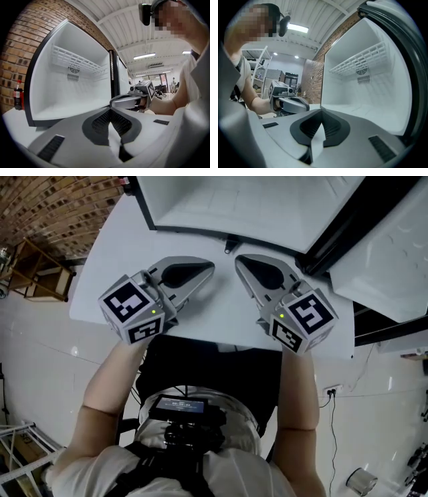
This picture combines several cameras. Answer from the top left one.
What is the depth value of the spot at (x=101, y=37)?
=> roughly 97.3 centimeters
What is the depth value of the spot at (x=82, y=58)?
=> roughly 24.7 centimeters
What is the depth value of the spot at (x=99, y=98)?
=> roughly 39.5 centimeters
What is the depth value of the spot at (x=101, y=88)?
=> roughly 39.7 centimeters
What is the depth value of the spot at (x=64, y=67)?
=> roughly 25.8 centimeters
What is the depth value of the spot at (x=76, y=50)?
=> roughly 30.3 centimeters
